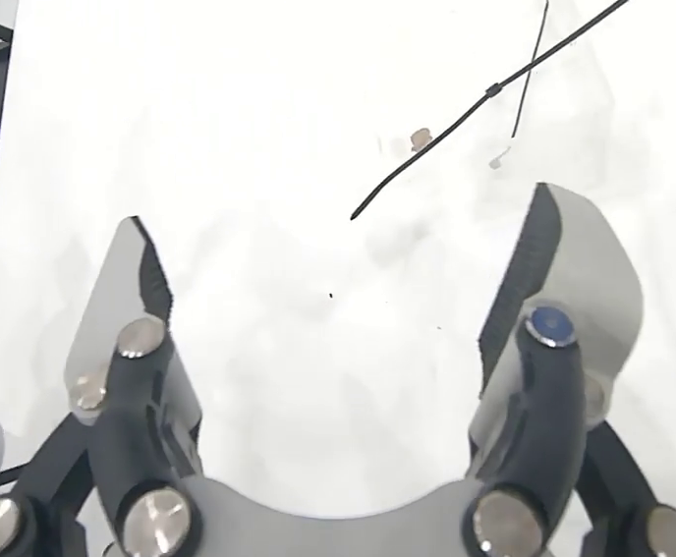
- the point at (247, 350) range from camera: 30 cm
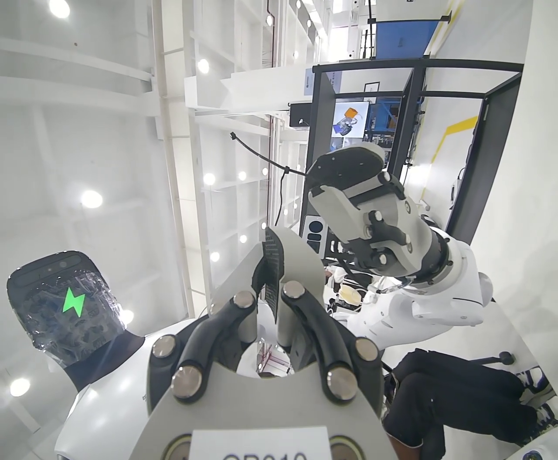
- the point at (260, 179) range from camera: 480 cm
